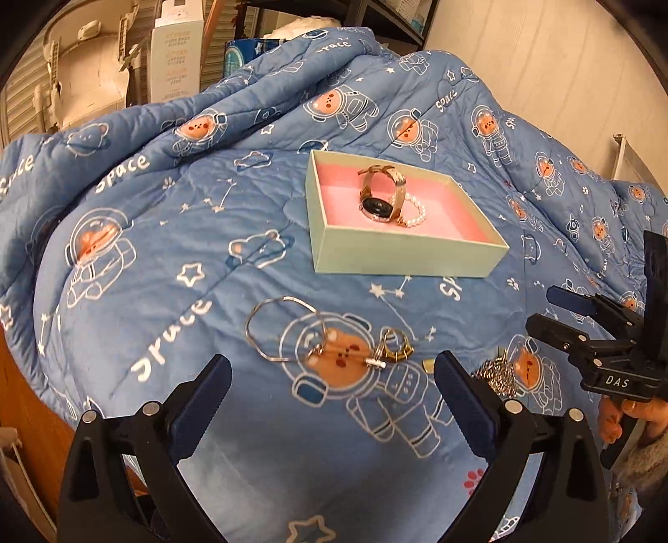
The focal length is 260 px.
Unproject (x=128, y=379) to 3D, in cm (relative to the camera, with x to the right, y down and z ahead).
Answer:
(-12.5, 6.0, 11.0)

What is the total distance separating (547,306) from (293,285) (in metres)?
0.335

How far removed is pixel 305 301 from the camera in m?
0.187

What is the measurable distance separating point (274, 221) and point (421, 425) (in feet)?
0.706

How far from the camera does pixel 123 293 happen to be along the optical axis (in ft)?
0.466

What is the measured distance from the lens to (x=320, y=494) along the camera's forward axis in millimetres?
101

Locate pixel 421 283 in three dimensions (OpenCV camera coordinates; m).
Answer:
(0.082, 0.002, 0.228)

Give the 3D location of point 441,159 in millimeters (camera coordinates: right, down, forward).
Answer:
(199, -223, 401)

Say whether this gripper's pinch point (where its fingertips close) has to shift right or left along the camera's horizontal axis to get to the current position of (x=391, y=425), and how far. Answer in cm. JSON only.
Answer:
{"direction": "right", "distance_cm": 3.6}

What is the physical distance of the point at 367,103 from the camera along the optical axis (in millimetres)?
326

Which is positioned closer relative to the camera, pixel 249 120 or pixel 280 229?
pixel 280 229

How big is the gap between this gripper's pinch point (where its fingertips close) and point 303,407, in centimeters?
4.2

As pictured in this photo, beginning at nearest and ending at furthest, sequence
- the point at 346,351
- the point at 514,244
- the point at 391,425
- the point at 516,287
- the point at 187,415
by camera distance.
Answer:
the point at 187,415
the point at 391,425
the point at 346,351
the point at 516,287
the point at 514,244

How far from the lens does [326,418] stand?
0.133 m

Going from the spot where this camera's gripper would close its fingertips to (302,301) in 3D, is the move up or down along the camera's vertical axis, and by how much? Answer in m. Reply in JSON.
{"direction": "up", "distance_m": 0.020}

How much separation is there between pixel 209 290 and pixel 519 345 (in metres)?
0.292

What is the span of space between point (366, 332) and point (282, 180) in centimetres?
21.2

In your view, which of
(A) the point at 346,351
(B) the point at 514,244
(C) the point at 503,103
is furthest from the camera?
(C) the point at 503,103

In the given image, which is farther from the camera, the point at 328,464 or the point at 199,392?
the point at 328,464

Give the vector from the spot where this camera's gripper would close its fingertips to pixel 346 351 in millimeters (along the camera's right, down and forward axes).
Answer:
(9, 13, 37)

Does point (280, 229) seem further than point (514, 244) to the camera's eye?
No

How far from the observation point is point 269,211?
0.811ft

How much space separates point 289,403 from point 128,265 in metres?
0.163

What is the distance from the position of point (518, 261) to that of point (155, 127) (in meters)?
0.525

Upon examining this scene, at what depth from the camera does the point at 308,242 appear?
23.2 cm

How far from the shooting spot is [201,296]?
16.6cm

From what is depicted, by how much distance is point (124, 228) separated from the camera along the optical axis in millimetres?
178
